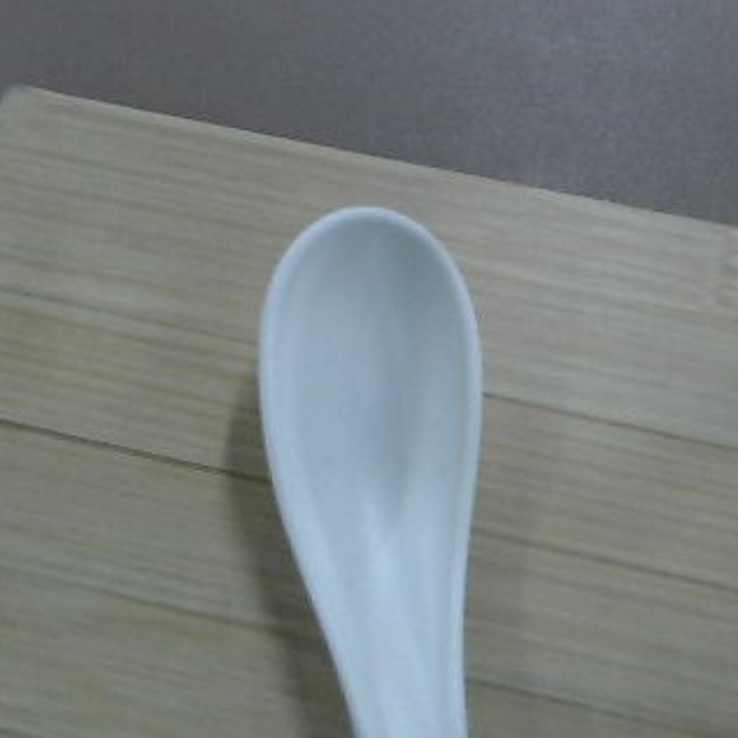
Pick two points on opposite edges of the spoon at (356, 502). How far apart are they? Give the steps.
Physical size: about 3.0 cm
Edge pixels: (278, 502), (471, 502)
Size in the image = 471 - 278 = 193 px
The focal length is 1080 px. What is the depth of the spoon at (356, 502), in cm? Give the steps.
Distance from the camera = focal length * physical size / size in the image = 1080 * 3.0 / 193 = 16.8 cm
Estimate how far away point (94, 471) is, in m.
0.178
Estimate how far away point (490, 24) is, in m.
0.232
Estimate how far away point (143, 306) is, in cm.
18.9
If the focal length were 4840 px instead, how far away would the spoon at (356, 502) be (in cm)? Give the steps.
Distance from the camera = focal length * physical size / size in the image = 4840 * 3.0 / 193 = 75.2 cm
